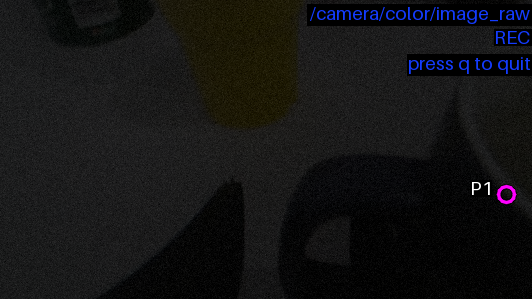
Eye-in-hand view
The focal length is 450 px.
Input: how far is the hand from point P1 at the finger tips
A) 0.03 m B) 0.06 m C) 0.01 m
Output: B)
